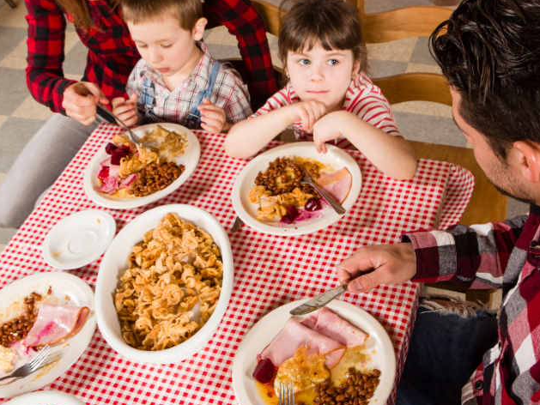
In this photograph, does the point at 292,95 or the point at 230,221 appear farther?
the point at 292,95

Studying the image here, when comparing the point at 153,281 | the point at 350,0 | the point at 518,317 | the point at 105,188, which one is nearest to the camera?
the point at 518,317

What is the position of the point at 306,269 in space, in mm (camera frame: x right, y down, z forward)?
(86, 158, 1241)

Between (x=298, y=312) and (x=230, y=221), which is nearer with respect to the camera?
(x=298, y=312)

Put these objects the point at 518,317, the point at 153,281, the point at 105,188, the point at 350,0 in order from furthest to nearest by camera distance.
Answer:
the point at 350,0 > the point at 105,188 > the point at 153,281 > the point at 518,317

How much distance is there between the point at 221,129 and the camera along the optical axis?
164 cm

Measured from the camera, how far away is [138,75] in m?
1.98

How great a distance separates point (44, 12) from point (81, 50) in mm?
2002

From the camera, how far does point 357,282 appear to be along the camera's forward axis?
112cm

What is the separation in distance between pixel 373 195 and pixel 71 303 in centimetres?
77

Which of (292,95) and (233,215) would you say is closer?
(233,215)

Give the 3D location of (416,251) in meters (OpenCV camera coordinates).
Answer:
(0.34, 0.11, 1.18)

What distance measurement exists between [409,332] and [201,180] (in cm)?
71

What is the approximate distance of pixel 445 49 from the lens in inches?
35.5

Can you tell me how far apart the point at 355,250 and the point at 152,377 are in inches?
20.2

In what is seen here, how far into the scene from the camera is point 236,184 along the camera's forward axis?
1.43 meters

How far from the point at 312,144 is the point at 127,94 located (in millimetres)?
845

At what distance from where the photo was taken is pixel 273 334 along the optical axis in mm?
1133

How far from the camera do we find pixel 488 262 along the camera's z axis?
1226mm

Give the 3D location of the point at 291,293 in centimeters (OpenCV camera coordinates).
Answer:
(5, 21, 121)

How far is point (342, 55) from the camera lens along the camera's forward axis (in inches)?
62.2

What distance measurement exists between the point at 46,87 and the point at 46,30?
22cm

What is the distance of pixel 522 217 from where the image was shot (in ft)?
4.19
